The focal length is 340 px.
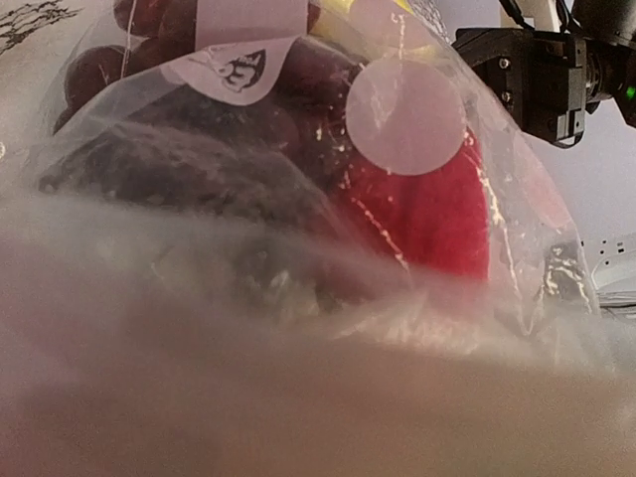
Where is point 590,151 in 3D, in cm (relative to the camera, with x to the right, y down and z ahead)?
(49.8, -17.5, 47.4)

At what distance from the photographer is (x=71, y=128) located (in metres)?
0.09

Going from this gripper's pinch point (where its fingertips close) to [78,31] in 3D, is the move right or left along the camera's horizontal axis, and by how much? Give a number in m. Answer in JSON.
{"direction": "left", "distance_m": 0.092}

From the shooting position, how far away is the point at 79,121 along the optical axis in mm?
87

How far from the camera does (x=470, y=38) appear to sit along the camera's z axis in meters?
0.17

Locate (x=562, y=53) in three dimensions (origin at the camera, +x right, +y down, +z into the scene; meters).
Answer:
(0.139, -0.112, 0.139)

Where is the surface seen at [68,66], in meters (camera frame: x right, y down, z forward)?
(-0.090, -0.063, 0.082)

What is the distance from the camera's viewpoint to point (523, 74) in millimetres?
161

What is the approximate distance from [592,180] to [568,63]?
52.3 centimetres

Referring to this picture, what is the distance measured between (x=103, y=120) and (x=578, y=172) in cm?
71.1

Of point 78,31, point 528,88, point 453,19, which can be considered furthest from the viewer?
point 453,19

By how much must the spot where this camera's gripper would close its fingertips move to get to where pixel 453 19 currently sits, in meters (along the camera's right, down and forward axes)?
(0.223, -0.444, 0.368)

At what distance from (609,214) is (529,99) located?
22.36 inches

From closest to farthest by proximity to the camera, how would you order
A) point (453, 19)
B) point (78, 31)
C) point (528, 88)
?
point (78, 31) < point (528, 88) < point (453, 19)

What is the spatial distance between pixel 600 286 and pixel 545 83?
364 millimetres

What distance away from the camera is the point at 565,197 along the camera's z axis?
0.55 metres

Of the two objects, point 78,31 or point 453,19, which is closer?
point 78,31

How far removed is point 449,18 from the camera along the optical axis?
18.21 inches

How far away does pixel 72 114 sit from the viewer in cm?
8.5

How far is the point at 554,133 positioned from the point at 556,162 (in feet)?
1.59

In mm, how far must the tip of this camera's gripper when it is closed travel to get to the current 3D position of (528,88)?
209

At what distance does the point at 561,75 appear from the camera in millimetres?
143

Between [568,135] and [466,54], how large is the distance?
8.1 cm

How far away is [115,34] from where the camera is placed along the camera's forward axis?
0.10 metres
